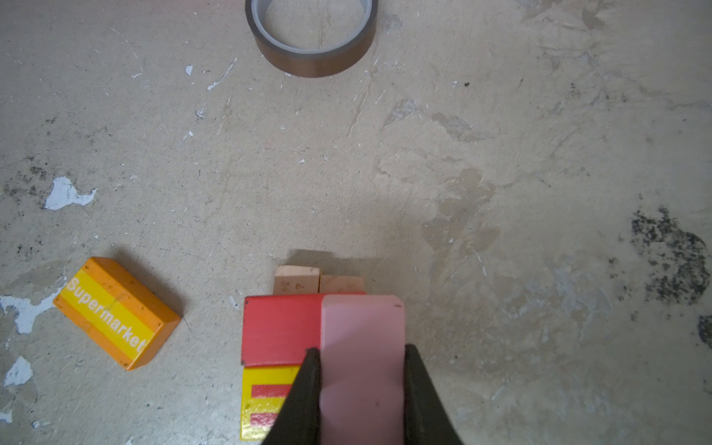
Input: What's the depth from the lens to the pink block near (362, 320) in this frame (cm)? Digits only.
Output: 8.8
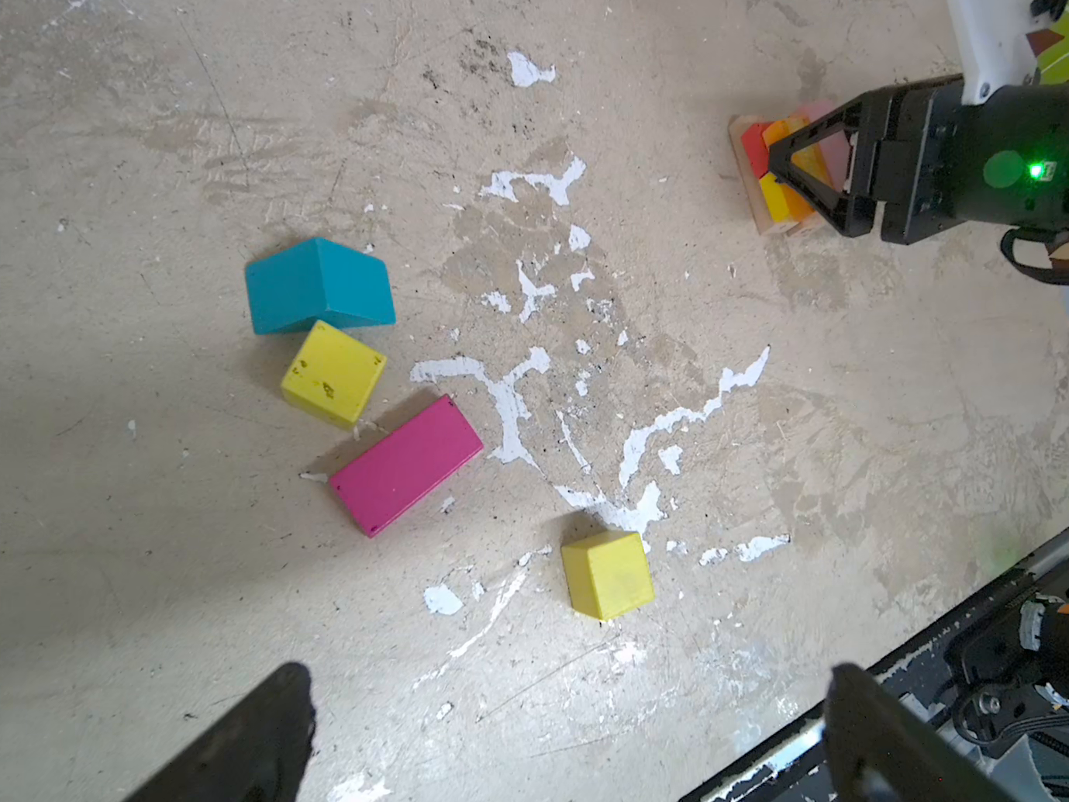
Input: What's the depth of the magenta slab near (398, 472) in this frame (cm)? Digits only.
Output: 22.1
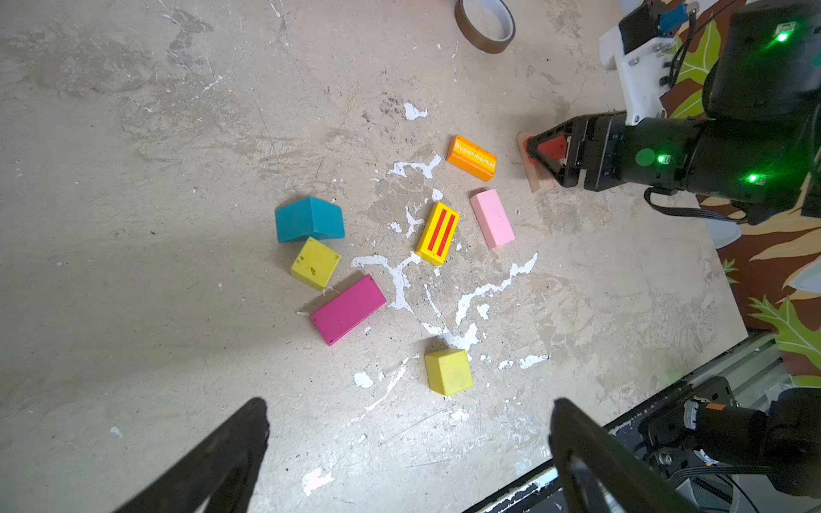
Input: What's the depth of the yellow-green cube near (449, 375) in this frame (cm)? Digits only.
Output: 24.9
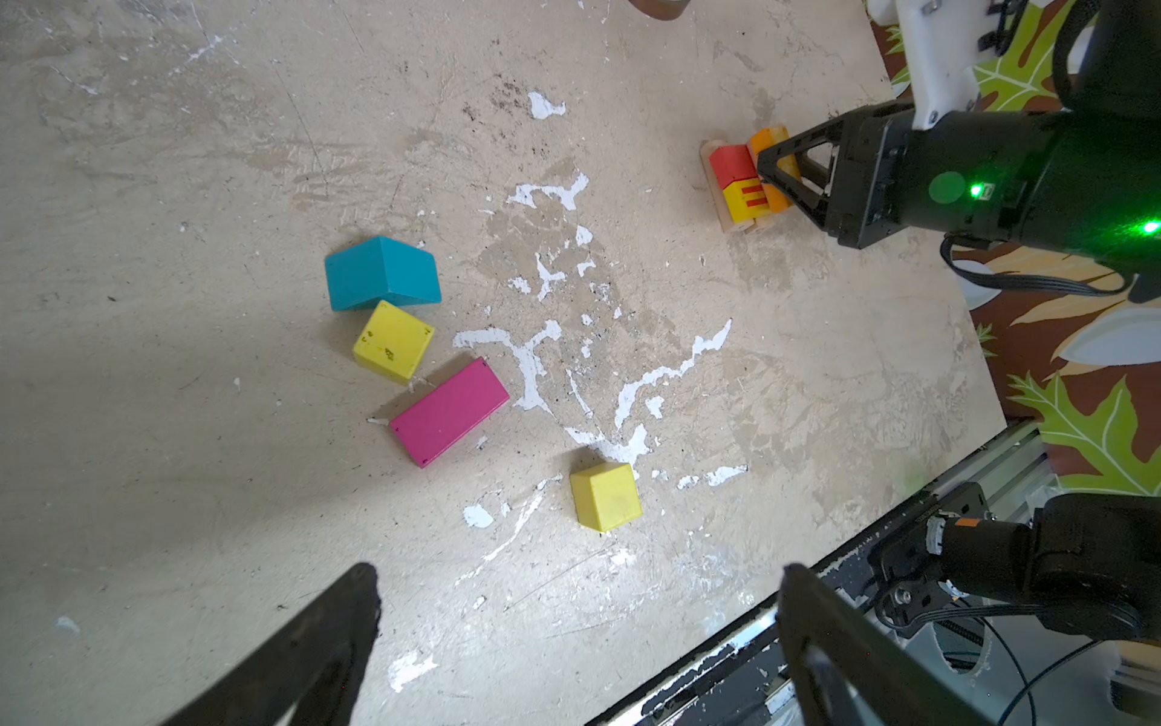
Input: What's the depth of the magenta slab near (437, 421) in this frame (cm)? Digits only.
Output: 22.1
